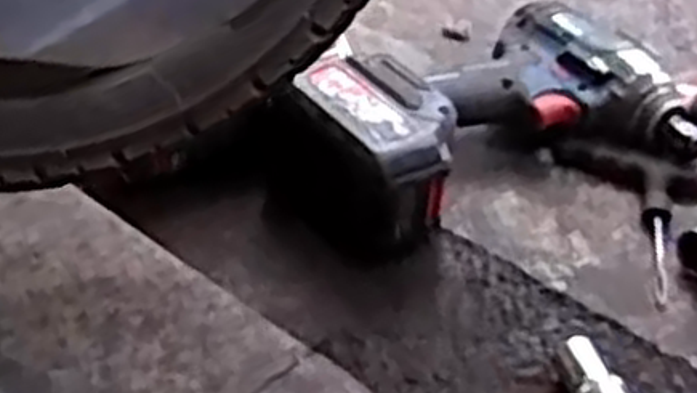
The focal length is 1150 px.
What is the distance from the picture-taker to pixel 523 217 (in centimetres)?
69.6

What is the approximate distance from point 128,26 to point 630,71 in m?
0.454

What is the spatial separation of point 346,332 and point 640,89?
10.00 inches

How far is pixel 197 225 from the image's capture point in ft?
2.196

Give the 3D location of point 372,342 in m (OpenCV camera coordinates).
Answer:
(0.012, 0.077, 0.607)

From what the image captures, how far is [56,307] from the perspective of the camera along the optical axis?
54.2cm

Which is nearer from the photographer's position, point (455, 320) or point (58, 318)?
point (58, 318)

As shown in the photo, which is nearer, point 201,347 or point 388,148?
point 201,347

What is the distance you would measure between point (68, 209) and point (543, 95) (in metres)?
0.306

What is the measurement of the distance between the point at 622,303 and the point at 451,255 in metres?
0.097

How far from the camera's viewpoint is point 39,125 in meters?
0.511

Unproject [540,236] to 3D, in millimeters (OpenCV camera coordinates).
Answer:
(112, 24, 684)

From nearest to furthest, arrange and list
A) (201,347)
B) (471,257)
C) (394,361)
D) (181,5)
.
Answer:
(181,5) < (201,347) < (394,361) < (471,257)

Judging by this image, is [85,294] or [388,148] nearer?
[85,294]

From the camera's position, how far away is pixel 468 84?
724 mm

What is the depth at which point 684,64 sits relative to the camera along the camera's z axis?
0.859m

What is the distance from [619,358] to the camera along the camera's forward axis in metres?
0.613

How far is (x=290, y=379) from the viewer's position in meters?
0.516

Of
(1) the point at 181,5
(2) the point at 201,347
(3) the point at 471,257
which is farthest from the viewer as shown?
(3) the point at 471,257

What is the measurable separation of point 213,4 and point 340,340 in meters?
0.294

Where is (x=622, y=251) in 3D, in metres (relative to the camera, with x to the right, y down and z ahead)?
(0.157, 0.031, 0.677)

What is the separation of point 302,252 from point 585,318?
161 millimetres

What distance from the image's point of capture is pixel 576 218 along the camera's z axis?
2.292 ft
